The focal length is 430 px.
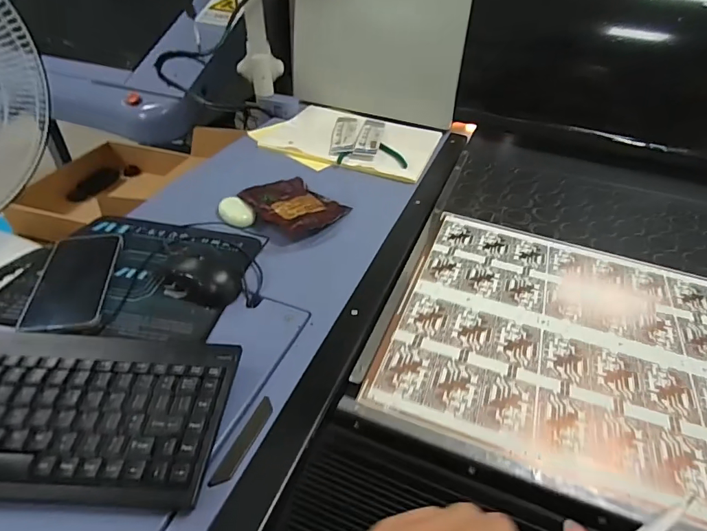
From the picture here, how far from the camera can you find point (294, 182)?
0.772 m

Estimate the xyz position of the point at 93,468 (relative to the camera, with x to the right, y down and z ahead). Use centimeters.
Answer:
(-19.8, 15.5, 34.2)

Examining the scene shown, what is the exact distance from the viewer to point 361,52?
970 mm

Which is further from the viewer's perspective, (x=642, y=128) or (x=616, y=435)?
(x=642, y=128)

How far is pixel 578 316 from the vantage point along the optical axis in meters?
0.521

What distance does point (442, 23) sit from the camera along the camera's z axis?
2.848ft

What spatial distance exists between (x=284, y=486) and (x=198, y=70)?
4.936 ft

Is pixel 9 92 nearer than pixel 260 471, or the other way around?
pixel 260 471

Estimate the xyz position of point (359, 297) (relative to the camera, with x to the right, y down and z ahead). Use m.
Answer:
(0.009, 0.039, 0.533)

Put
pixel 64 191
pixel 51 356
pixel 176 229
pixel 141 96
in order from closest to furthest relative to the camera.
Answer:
pixel 51 356 → pixel 176 229 → pixel 64 191 → pixel 141 96

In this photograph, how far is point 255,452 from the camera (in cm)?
37.8

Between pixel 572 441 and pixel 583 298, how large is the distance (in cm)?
21.6

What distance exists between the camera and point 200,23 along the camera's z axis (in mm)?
1691

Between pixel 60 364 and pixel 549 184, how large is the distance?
79.5 cm

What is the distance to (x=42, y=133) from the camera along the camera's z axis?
33.69 inches

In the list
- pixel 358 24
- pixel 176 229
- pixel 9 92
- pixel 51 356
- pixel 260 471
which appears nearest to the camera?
pixel 260 471

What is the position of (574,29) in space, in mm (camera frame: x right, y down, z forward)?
(703, -746, 1335)

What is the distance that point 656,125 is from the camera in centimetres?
122.1

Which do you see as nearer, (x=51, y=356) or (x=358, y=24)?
(x=51, y=356)

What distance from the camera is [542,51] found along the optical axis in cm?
141.8

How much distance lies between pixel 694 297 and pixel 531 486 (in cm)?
39.0

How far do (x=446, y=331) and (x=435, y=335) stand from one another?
1.5 cm

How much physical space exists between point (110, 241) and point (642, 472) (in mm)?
642
